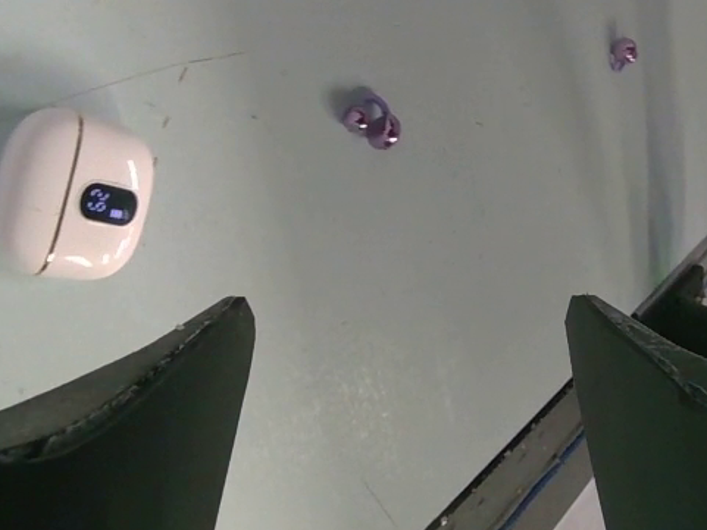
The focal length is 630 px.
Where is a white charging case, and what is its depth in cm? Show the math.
Pixel: (71, 190)
Opposite edges: (53, 276), (88, 116)
Span in the image = √((88 − 53)² + (276 − 116)²) = 164 px
Physical span ≈ 5.1 cm
Distance = focal length × physical span ÷ span in the image = 630 × 5.1 ÷ 164 = 19.6 cm
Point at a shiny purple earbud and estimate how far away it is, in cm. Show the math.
Pixel: (371, 119)
Opposite edges: (356, 106), (394, 143)
Span in the image = √((394 − 356)² + (143 − 106)²) = 53 px
Physical span ≈ 2.5 cm
Distance = focal length × physical span ÷ span in the image = 630 × 2.5 ÷ 53 = 29.7 cm
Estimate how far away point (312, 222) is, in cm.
29.7
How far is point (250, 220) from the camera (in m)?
0.271
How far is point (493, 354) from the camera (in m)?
0.435
